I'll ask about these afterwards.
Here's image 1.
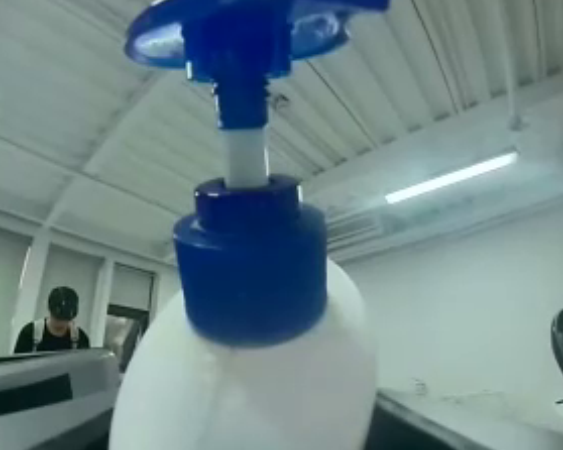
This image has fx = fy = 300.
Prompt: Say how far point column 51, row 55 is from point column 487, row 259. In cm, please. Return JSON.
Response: {"estimate_cm": 443}

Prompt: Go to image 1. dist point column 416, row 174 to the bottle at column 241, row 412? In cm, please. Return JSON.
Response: {"estimate_cm": 327}

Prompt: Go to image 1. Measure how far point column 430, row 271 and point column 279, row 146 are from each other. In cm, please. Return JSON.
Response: {"estimate_cm": 242}

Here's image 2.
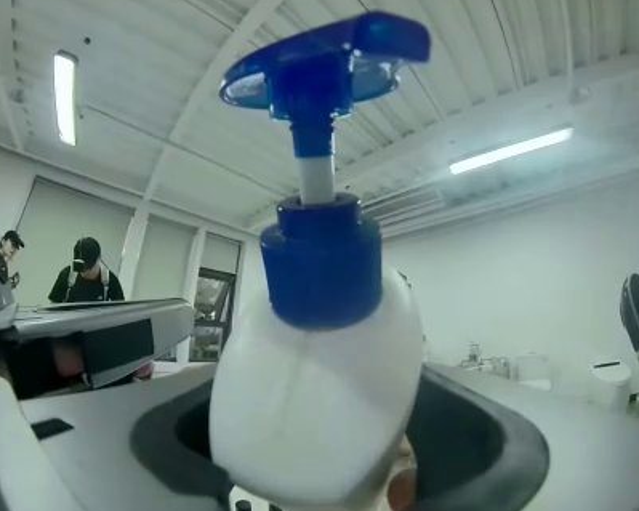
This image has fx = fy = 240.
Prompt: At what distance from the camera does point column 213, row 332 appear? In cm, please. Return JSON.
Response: {"estimate_cm": 387}

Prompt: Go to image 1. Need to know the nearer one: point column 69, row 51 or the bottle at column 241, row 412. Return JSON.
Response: {"estimate": "bottle at column 241, row 412"}

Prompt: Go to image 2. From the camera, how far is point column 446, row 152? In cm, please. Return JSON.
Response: {"estimate_cm": 227}

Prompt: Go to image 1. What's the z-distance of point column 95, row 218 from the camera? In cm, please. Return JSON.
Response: {"estimate_cm": 356}

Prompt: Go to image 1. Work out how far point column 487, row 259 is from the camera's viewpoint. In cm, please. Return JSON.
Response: {"estimate_cm": 313}

